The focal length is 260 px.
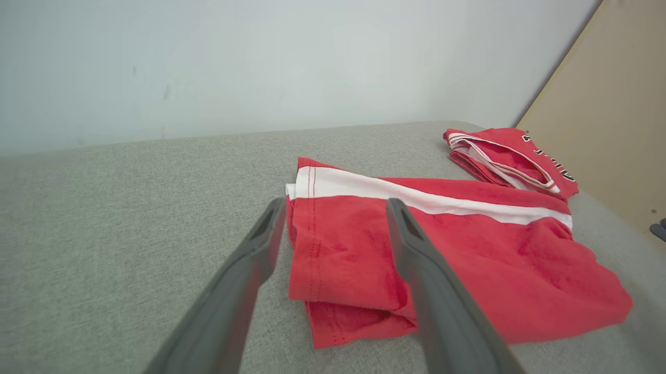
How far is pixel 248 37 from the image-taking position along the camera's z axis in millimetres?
355

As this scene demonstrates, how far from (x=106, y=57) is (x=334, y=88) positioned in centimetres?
34.5

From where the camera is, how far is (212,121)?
15.86 inches

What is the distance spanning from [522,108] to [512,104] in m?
0.097

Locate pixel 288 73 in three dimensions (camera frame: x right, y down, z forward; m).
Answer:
(-0.079, -0.211, 0.421)

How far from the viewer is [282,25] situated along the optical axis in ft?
1.208

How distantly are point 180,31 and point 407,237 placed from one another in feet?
1.285

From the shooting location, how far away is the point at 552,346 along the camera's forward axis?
0.194 m

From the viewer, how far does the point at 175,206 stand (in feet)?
0.635

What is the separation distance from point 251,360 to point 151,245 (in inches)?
4.05

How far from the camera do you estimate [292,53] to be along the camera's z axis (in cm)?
40.3

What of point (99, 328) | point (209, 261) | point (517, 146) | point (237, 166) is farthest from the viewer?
point (517, 146)

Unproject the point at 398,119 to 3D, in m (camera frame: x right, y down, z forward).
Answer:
(0.162, -0.200, 0.637)

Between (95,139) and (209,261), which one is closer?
(209,261)

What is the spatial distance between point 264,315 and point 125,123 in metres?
0.362

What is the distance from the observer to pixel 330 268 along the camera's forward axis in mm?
155

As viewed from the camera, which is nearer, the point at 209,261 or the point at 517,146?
the point at 209,261

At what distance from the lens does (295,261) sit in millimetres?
151

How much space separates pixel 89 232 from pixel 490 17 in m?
0.812

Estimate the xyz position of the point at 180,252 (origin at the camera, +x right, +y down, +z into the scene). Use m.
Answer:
(-0.106, 0.038, 0.168)

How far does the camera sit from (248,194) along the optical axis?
8.73 inches

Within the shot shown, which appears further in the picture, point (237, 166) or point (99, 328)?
point (237, 166)

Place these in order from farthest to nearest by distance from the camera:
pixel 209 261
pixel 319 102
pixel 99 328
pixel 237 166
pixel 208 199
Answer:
pixel 319 102, pixel 237 166, pixel 208 199, pixel 209 261, pixel 99 328
